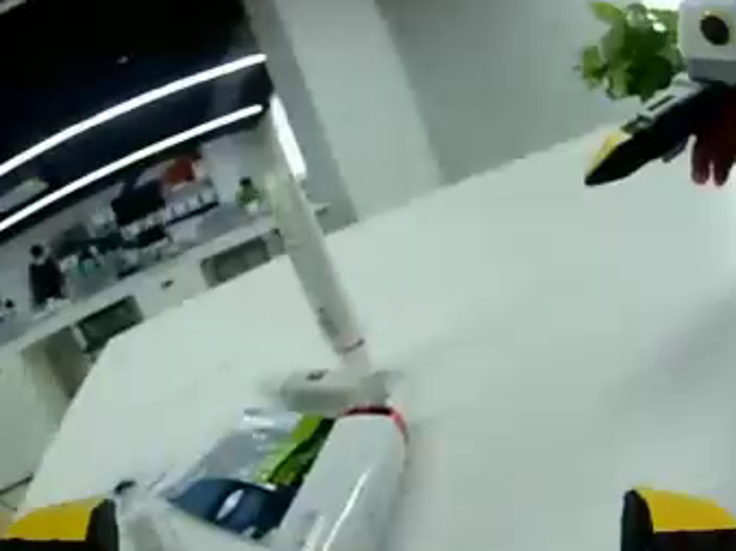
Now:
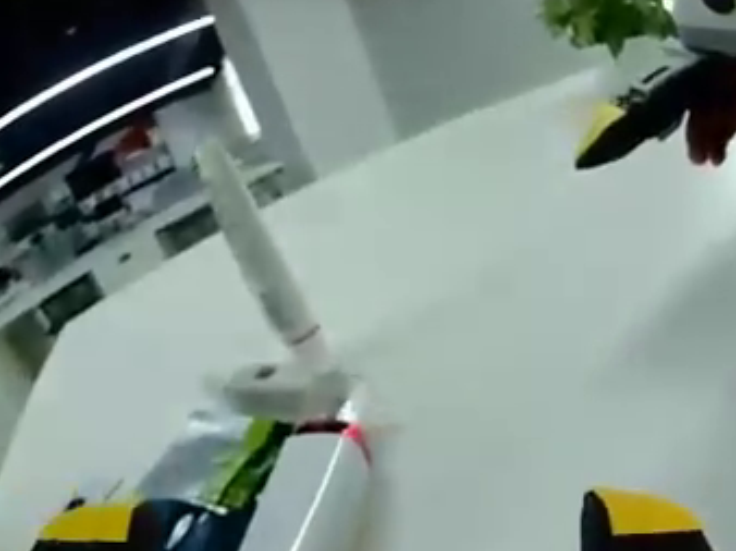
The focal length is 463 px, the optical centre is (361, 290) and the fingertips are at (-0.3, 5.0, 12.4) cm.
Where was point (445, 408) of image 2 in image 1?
[476, 408]
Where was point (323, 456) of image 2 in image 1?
[371, 432]
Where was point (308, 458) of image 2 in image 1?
[357, 433]
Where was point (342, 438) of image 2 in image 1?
[389, 421]
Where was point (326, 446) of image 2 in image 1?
[375, 426]
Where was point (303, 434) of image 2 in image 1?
[353, 415]
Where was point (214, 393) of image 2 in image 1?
[267, 393]
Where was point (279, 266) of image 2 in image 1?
[335, 285]
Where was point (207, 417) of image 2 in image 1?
[260, 413]
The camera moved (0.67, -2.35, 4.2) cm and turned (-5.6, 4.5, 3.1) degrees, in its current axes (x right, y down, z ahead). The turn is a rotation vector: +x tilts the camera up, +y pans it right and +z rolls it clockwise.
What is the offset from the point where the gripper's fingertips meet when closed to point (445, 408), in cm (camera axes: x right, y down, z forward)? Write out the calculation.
In image 1: (476, 408)
Lens distortion: small
Without the rotation = (476, 408) rotated by (5.6, -4.5, -3.1) degrees = (441, 354)
Parallax in y = 354 − 408 = -54 px
Pixels from centre = 354 − 290 = 64 px
Depth = (focal length × move down − pixels from centre × move ahead) ÷ parallax = (463 × (-2.35) − 64 × 4.2) ÷ (-54) = (-1088.05 − 268.8) ÷ (-54) = -1356.85 ÷ (-54) = 25.1 cm
Right of the camera ≈ 4.7 cm
Down from the camera ≈ 6.6 cm
From the fingertips = (right, down, depth) − fingertips = (4.7, 6.6, 25.1) − (-0.3, 5.0, 12.4) = (5.0, 1.6, 12.7) cm
Between the fingers? no
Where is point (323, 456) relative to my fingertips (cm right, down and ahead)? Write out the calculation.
In image 1: (371, 432)
Lens distortion: small
Without the rotation = (371, 432) rotated by (5.6, -4.5, -3.1) degrees = (341, 384)
Parallax in y = 384 − 456 = -72 px
Pixels from centre = 384 − 290 = 94 px
Depth = (focal length × move down − pixels from centre × move ahead) ÷ parallax = (463 × (-2.35) − 94 × 4.2) ÷ (-72) = (-1088.05 − 394.8) ÷ (-72) = -1482.85 ÷ (-72) = 20.6 cm
Right of the camera ≈ -1.8 cm
Down from the camera ≈ 7.7 cm
From the fingertips = (right, down, depth) − fingertips = (-1.8, 7.7, 20.6) − (-0.3, 5.0, 12.4) = (-1.5, 2.7, 8.2) cm
Between the fingers? no
